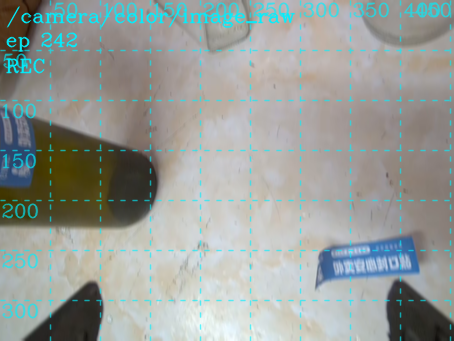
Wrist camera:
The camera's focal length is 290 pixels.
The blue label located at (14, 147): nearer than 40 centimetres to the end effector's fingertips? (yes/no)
Yes.
